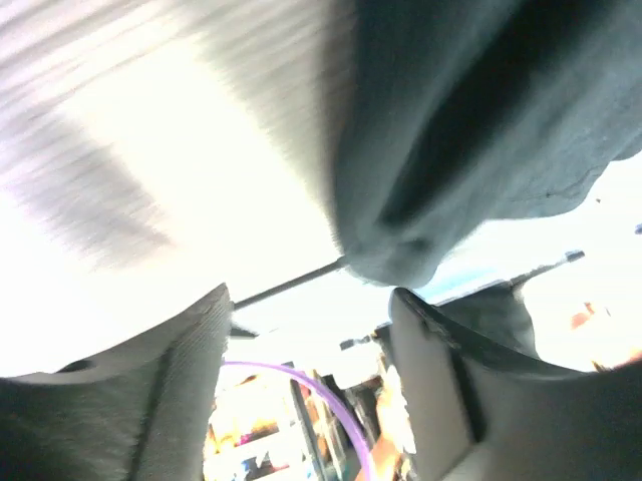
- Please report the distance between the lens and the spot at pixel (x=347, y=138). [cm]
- Depth: 9.9 centimetres.
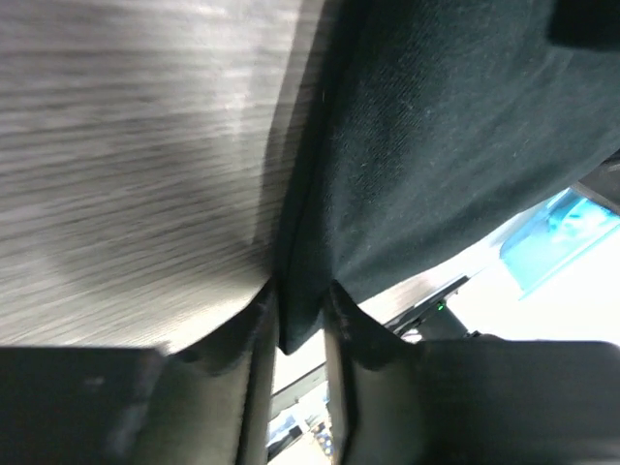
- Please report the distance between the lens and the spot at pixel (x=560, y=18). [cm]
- Depth: 10.7 centimetres.
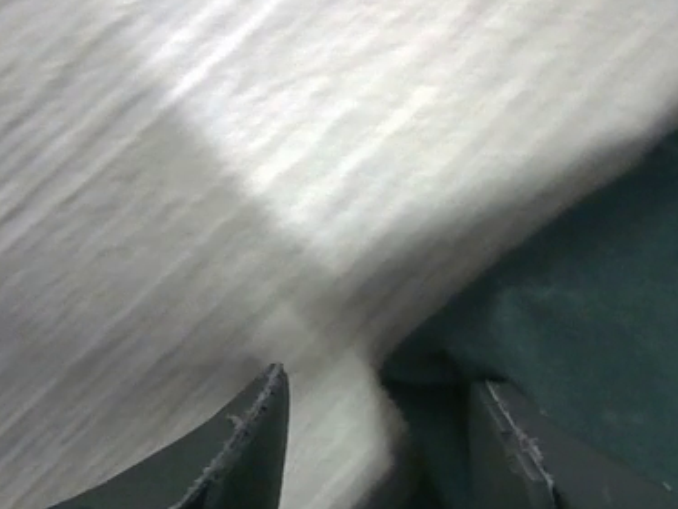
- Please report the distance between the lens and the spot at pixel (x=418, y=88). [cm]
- Depth: 15.6 centimetres.
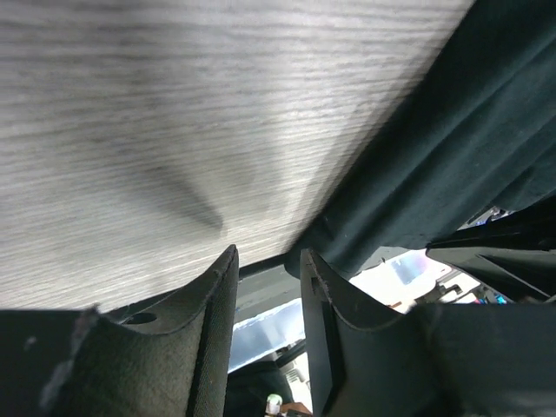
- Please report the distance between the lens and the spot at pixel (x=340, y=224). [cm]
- Depth: 17.8 centimetres.
